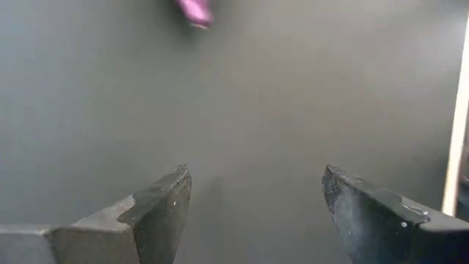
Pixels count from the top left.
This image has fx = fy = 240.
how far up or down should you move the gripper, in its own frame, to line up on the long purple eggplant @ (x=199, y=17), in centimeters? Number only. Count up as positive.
7.9
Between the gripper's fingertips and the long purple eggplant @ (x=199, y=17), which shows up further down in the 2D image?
the gripper's fingertips
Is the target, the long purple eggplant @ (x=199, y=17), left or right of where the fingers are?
left
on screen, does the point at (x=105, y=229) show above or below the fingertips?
below
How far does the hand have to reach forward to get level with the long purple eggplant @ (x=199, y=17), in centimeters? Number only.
12.0
